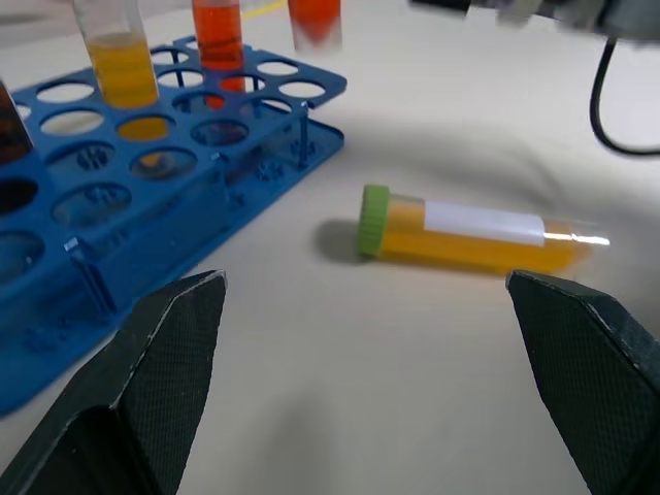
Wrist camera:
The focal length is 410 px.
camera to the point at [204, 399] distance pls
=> Approx. 8 cm.
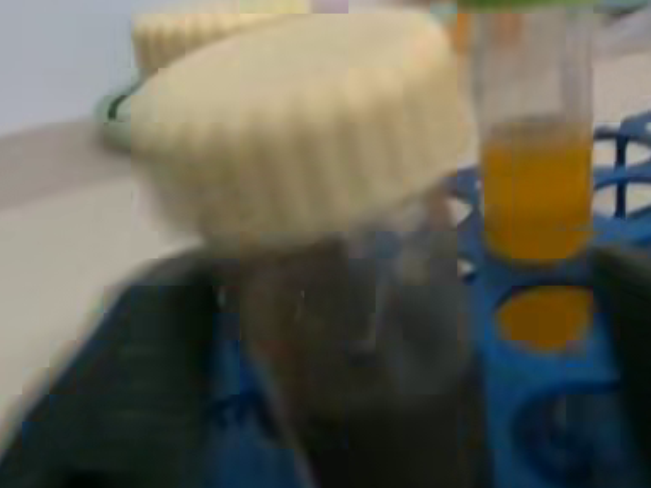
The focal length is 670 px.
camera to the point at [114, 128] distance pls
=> Approx. 46 cm.
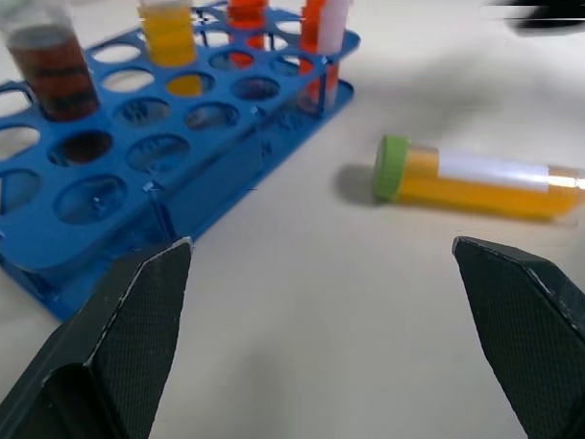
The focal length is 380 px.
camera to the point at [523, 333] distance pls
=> Approx. 7 cm.
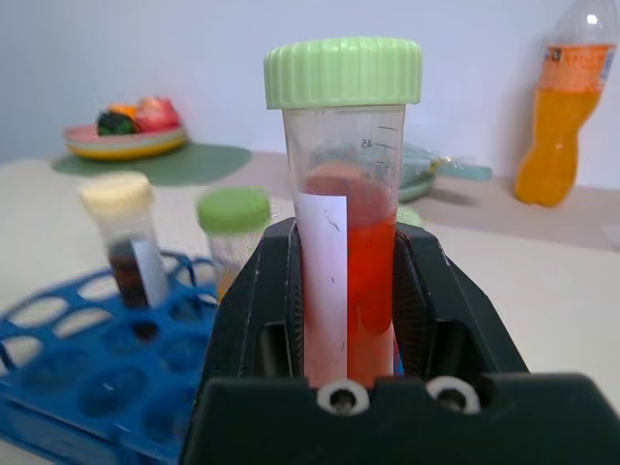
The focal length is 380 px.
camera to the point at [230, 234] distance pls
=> Approx. 17 cm.
